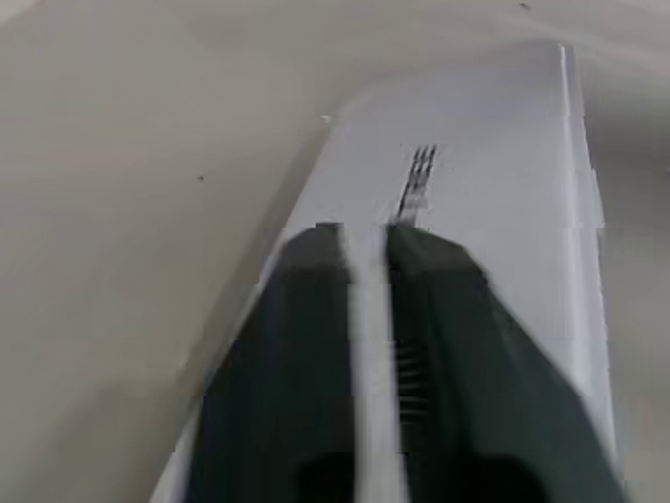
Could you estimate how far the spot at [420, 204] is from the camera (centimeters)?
Seen from the camera, the spot at [420, 204] lies at a depth of 16.2 cm.
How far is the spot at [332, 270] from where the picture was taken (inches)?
Along the camera's viewing axis, the spot at [332, 270] is 3.2 in out.
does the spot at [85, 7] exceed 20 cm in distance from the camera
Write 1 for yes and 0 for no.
1
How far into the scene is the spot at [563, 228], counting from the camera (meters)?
The spot at [563, 228] has a depth from the camera of 0.146 m.
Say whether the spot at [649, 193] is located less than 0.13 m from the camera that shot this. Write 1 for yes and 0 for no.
0
